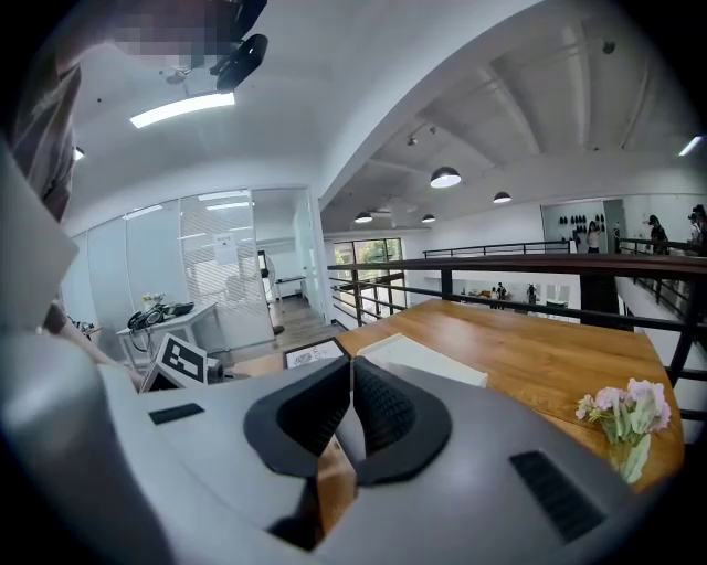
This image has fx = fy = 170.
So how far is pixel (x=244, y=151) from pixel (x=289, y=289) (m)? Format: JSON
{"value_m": 4.03}

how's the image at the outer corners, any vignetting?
Yes, the corners go black from the round fisheye view.

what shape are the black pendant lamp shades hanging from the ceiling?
dome-shaped

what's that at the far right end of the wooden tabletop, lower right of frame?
It's a small bunch of pink and white flowers in a clear vase.

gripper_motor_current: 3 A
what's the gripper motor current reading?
3 A

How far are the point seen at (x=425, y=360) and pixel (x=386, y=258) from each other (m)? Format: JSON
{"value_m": 7.23}

